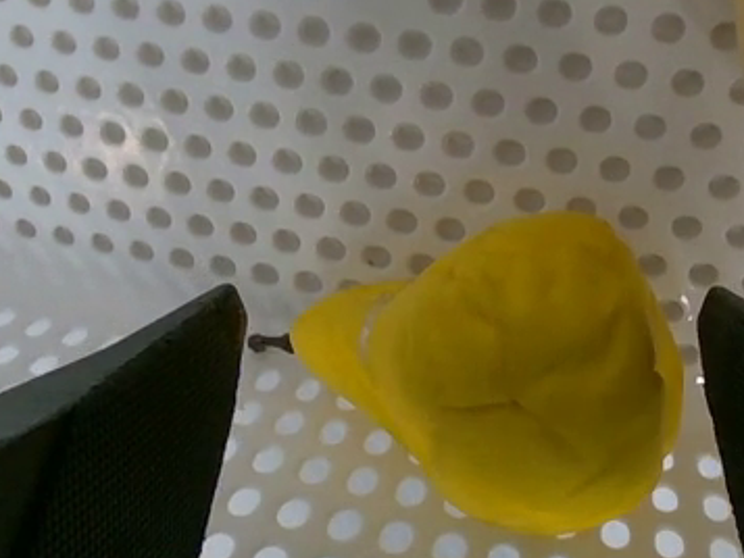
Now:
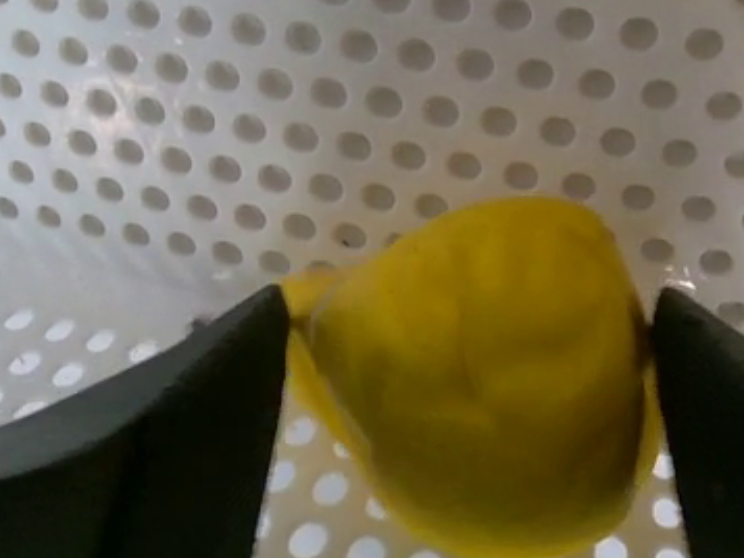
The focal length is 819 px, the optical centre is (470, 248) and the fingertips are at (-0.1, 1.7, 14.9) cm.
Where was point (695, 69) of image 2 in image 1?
[680, 105]
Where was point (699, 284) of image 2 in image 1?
[688, 294]
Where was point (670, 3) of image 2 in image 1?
[657, 48]
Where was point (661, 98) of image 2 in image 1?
[652, 130]
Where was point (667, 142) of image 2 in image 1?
[658, 168]
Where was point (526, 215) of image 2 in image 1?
[547, 233]
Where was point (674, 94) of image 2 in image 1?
[663, 127]
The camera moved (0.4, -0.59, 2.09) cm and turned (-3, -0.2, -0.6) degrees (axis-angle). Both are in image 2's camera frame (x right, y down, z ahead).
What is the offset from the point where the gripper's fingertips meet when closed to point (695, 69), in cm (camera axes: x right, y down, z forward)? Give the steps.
Same point in image 1: (680, 105)
Lens distortion: small
Corrected for the turn = (680, 105) rotated by (3, 0.2, 0.6) degrees = (687, 62)
Disparity in x = 687 - 695 = -8 px, too small to triangulate
Depth ≈ 14.9 cm
Right of the camera = (x - centre x) * depth / focal length = (695 - 470) * 14.9 / 819 = 4.1 cm
Down from the camera = (y - centre y) * depth / focal length = (69 - 248) * 14.9 / 819 = -3.3 cm
Offset = (right, down, depth) - fingertips = (4.1, -3.3, 14.9) - (-0.1, 1.7, 14.9) = (4.2, -5.0, 0.0) cm
If I closed now, would that point be between the fingertips? no
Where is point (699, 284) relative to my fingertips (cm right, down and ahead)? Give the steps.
Same point in image 1: (688, 294)
Lens distortion: small
Corrected for the turn = (688, 294) rotated by (3, 0.2, 0.6) degrees = (690, 253)
Disparity in y = 253 - 284 = -31 px
Pixels from centre = 253 - 248 = 5 px
Depth = (focal length * move down - pixels from centre * move ahead) / disparity = (819 * (-0.59) - 5 * 2.09) / (-31) = (-483.21 - 10.45) / (-31) = -493.66 / (-31) = 15.9 cm
Right of the camera = (x - centre x) * depth / focal length = (699 - 470) * 15.9 / 819 = 4.4 cm
Down from the camera = (y - centre y) * depth / focal length = (284 - 248) * 15.9 / 819 = 0.7 cm
Offset = (right, down, depth) - fingertips = (4.4, 0.7, 15.9) - (-0.1, 1.7, 14.9) = (4.5, -1.0, 1.0) cm
If I closed now, would that point be between the fingertips? maybe
